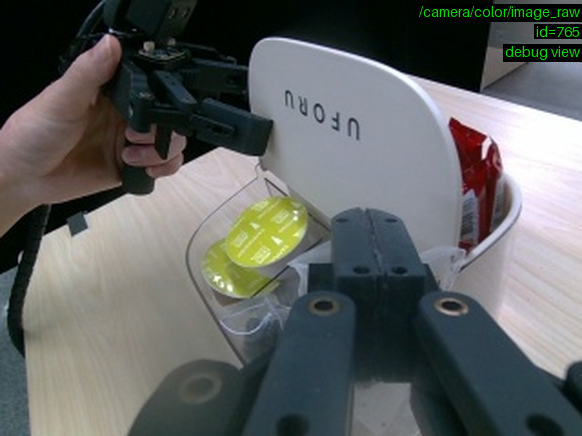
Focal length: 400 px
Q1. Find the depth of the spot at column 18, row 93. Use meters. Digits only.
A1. 0.933

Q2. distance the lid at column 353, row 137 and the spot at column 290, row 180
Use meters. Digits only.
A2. 0.080

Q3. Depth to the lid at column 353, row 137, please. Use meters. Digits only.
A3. 0.165

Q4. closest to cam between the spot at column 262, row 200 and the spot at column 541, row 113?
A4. spot at column 262, row 200

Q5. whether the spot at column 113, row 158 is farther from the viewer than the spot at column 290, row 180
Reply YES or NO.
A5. YES

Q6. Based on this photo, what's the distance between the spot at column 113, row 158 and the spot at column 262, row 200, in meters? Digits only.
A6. 0.114

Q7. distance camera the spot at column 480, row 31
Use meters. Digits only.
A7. 1.293

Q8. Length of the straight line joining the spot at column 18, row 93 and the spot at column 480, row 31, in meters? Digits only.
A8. 1.352

